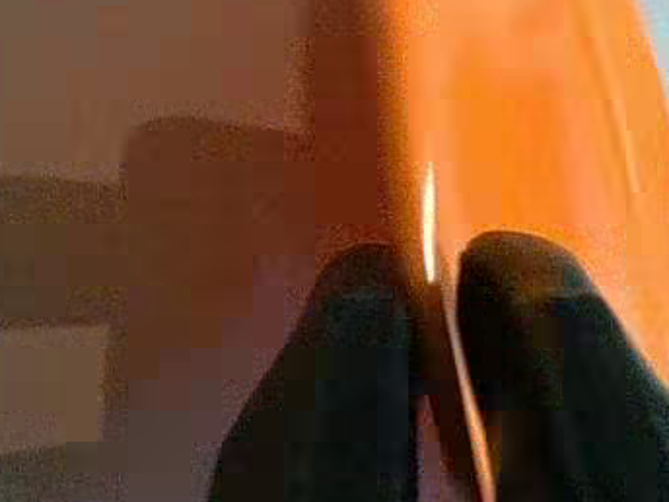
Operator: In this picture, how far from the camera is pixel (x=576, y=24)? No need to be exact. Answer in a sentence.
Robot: In this image, the depth of pixel (x=576, y=24) is roughly 20 cm.
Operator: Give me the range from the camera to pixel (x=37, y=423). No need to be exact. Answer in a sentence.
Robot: The distance from the camera to pixel (x=37, y=423) comes out to 10 cm.
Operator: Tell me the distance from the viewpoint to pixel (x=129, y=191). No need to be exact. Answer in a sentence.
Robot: The z-distance from the camera to pixel (x=129, y=191) is 11 cm.
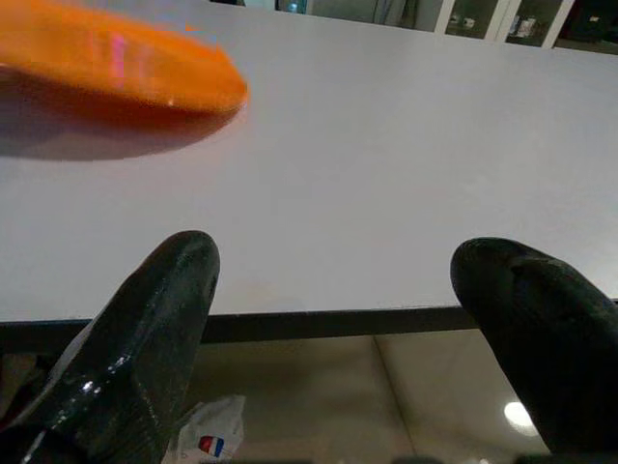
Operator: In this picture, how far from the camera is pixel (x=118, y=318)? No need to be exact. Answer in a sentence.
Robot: In this image, the depth of pixel (x=118, y=318) is roughly 6 cm.
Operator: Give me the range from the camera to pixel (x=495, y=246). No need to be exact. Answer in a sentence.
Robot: The distance from the camera to pixel (x=495, y=246) comes out to 8 cm.
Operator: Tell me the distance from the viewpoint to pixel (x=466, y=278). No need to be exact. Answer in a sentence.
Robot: The z-distance from the camera to pixel (x=466, y=278) is 10 cm.
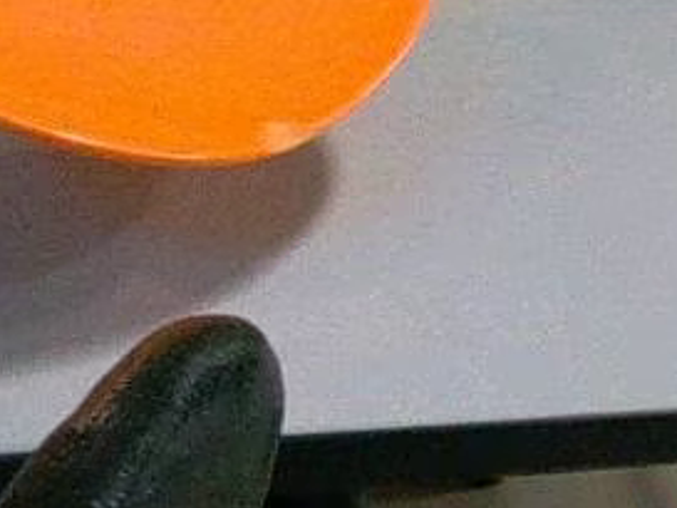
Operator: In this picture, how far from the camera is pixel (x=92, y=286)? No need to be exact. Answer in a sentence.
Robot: In this image, the depth of pixel (x=92, y=286) is roughly 27 cm.
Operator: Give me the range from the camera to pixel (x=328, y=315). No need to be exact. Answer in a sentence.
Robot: The distance from the camera to pixel (x=328, y=315) comes out to 25 cm.
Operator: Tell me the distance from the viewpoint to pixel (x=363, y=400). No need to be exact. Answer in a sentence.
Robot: The z-distance from the camera to pixel (x=363, y=400) is 22 cm.
